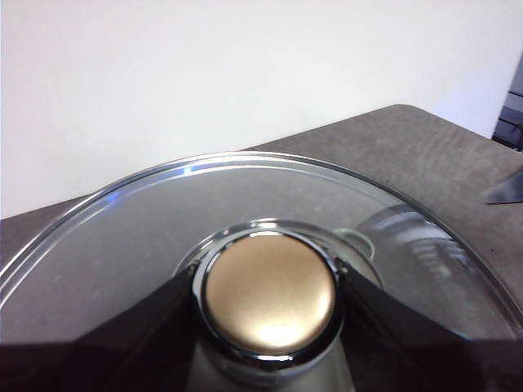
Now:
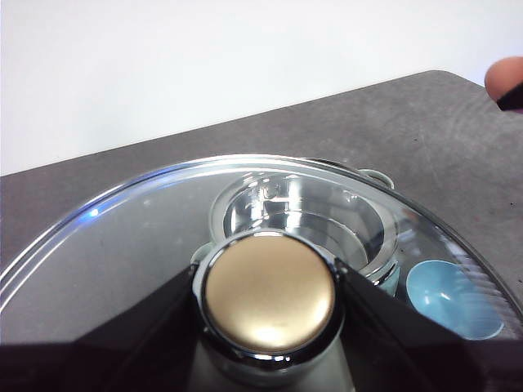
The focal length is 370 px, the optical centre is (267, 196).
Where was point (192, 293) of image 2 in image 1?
on the gripper
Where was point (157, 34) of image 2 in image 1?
[107, 80]
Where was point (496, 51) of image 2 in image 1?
[456, 83]
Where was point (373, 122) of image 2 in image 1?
[342, 162]
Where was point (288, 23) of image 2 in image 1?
[250, 64]
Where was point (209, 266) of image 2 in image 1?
moved
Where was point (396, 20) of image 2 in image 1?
[360, 57]
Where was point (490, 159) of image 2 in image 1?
[465, 200]
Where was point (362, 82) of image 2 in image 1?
[329, 119]
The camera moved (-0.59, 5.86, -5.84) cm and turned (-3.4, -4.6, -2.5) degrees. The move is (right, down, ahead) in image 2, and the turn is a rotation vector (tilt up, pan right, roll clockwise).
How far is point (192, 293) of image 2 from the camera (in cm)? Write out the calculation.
Match in image 1: it moves with the camera, so can't triangulate
Depth by eye ≈ 10.7 cm
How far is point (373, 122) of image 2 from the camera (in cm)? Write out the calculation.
Match in image 1: (342, 162)
Lens distortion: small
Without the rotation = (342, 162) rotated by (3.4, 4.6, 2.5) degrees = (376, 143)
Shift in y = 143 − 122 = 21 px
Pixels from centre = 143 − 196 = -53 px
Depth = (focal length × move down − pixels from centre × move ahead) ÷ shift = (370 × 5.86 − (-53) × (-5.84)) ÷ 21 = (2168.2 − 309.52) ÷ 21 = 1858.68 ÷ 21 = 88.5 cm
